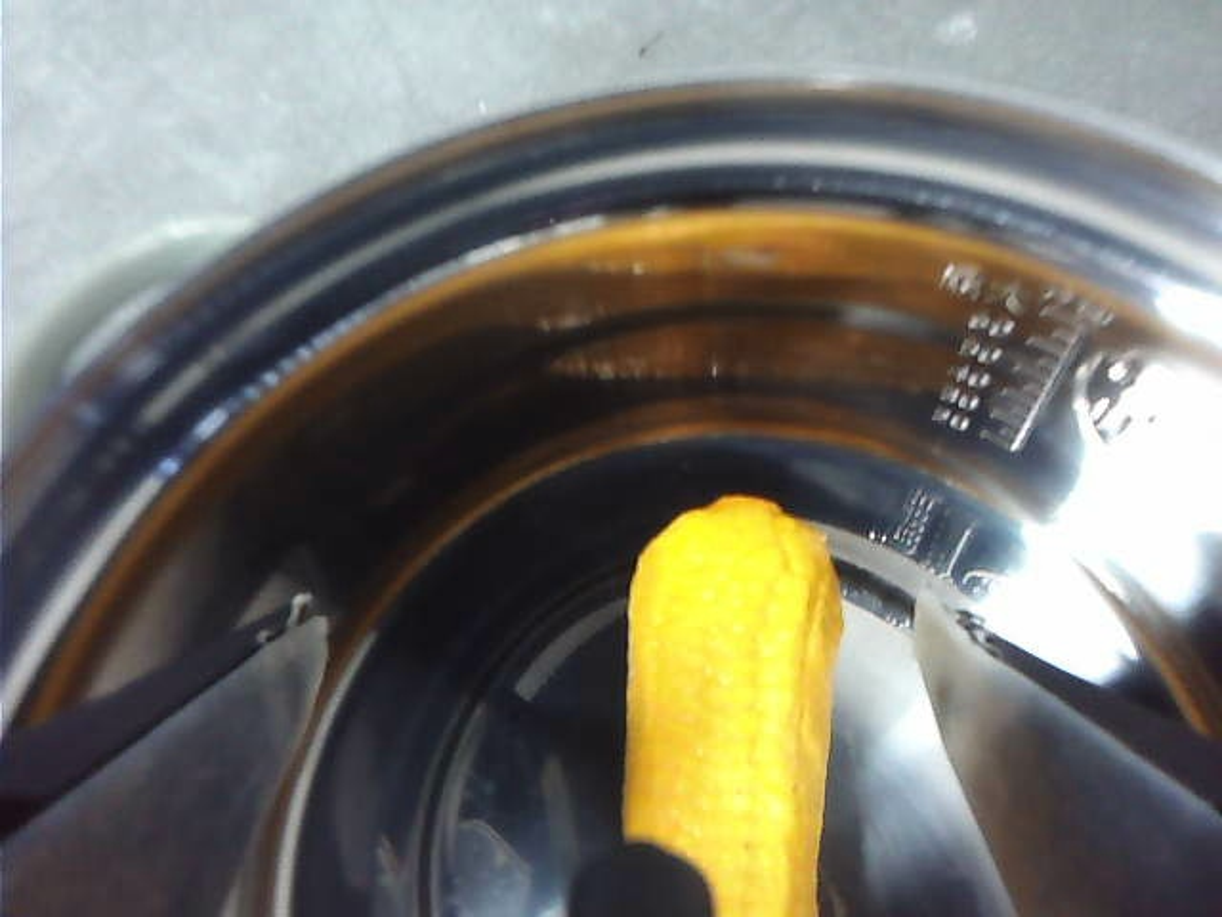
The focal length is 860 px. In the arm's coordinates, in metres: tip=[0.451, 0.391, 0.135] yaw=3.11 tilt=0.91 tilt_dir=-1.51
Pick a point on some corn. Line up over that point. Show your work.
Corn: at (736, 621)
Spot straight below the gripper: (640, 674)
Offset right in the image ≈ 0.018 m
Offset up in the image ≈ 0.008 m
Image right, in the arm's axes = (cos(yaw), sin(yaw)) = (cos(3.11), sin(3.11)) = (-1.000, 0.032)
Image up, in the arm's axes = (-sin(yaw), cos(yaw)) = (-0.032, -1.000)
Move = offset right * image right + offset up * image up = 0.018 * (-1.000, 0.032) + 0.008 * (-0.032, -1.000) = (-0.018, -0.007) m
New position = tip + move = (0.451, 0.391) + (-0.018, -0.007) = (0.433, 0.384) m
Distance to move = sqrt((-0.018)^2 + (-0.007)^2) = 0.019 m
Lined up to begin with (within 0.02 m)? 0.019 < 0.02, so yes
